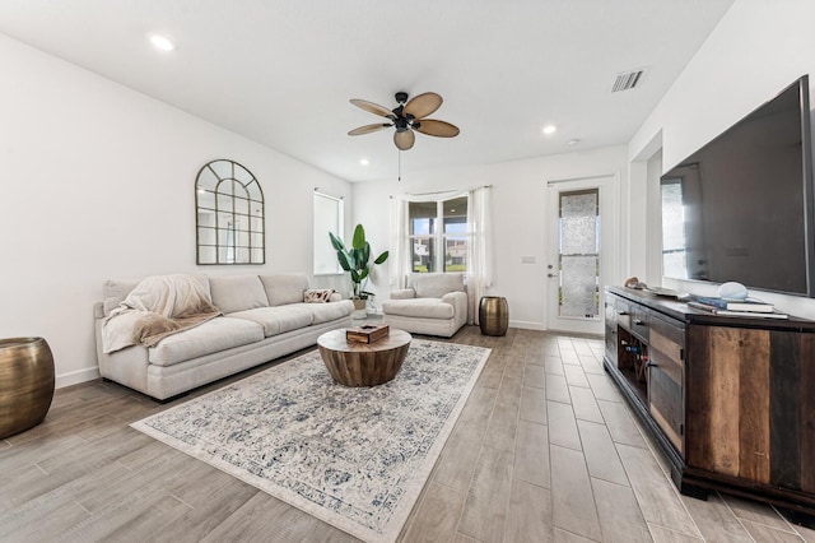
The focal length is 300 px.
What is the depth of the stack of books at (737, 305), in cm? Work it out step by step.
Edge pixels: (690, 302), (774, 308)
Real span ≈ 38.5 cm
Apparent span = √((774 − 690)² + (308 − 302)²) = 84 px
Distance = focal length × real span / apparent span = 300 × 38.5 / 84 = 137.5 cm
